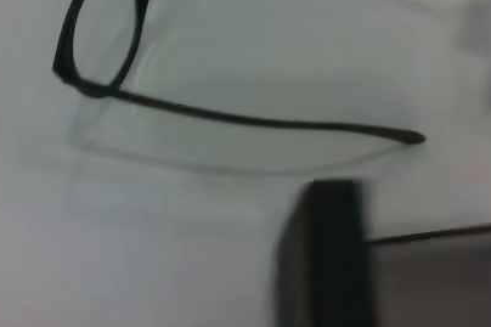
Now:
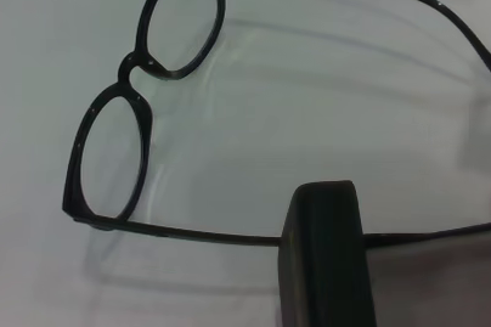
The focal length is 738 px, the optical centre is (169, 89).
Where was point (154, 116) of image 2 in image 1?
out of view
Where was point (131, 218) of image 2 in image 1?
[122, 87]
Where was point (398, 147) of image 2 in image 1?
[391, 44]
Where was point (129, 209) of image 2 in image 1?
[118, 80]
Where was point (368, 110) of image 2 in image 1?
[367, 5]
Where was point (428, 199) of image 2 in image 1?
[414, 95]
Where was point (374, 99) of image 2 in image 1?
out of view
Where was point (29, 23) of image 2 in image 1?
out of view
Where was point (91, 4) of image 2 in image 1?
out of view
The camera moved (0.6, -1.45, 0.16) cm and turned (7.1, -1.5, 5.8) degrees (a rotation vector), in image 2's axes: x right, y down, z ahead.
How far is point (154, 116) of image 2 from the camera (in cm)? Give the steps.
In image 1: out of view, so can't triangulate
Depth: about 36.9 cm
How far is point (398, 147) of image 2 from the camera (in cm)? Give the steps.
In image 1: (391, 44)
Lens distortion: small
Corrected for the turn = (391, 44) rotated by (-7.1, 1.5, -5.8) degrees = (411, 112)
Parallax in y = 112 - 147 = -35 px
Pixels from centre = 112 - 89 = 23 px
Depth = (focal length * move down - pixels from centre * move ahead) / parallax = (738 * (-1.45) - 23 * 0.16) / (-35) = (-1070.1 - 3.68) / (-35) = -1073.78 / (-35) = 30.7 cm
